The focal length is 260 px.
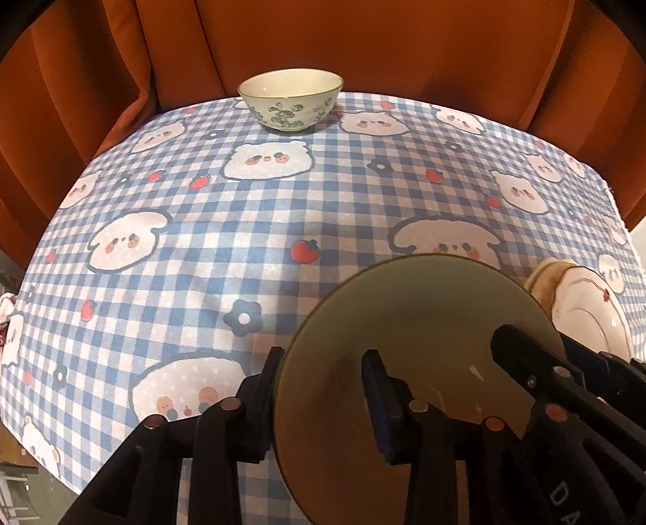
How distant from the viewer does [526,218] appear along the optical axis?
0.838 ft

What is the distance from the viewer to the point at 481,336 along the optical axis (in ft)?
0.37

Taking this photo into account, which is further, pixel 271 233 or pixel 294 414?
pixel 271 233

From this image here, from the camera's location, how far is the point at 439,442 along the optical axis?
0.05 m

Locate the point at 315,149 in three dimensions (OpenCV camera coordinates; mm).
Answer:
(-8, -135, 293)

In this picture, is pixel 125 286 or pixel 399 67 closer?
pixel 125 286

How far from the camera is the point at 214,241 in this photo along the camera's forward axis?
0.714ft

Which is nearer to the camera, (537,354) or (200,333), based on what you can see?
(537,354)

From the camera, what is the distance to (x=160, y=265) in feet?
0.67

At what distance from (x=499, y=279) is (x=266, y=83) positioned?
353 millimetres

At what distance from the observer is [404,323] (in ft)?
0.40

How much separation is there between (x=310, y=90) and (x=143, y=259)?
0.29m

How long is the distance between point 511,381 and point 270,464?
0.495ft

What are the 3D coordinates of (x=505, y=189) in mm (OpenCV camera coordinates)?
(242, -103, 281)

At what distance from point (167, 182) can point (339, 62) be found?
1.072ft

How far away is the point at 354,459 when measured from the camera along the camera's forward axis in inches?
3.80

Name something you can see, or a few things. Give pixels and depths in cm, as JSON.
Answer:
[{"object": "checked tablecloth", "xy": [234, 228], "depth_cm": 22.5}, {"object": "olive-rimmed bowl", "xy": [426, 330], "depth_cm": 12.3}]

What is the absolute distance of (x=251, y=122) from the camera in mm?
337
